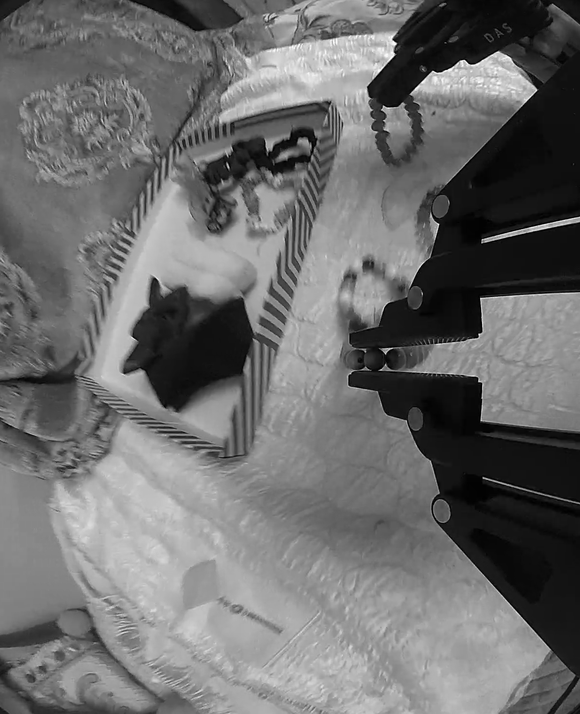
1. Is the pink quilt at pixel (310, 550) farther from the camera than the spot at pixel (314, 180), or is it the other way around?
the spot at pixel (314, 180)
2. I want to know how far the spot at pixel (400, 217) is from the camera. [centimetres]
around 19 cm
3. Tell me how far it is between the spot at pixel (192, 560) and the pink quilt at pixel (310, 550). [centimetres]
around 14 cm
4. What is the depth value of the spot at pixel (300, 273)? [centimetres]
around 21 cm
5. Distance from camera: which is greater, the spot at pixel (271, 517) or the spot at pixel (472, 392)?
the spot at pixel (271, 517)
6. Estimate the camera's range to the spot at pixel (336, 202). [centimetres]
around 22 cm
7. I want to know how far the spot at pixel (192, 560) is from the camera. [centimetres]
around 20 cm
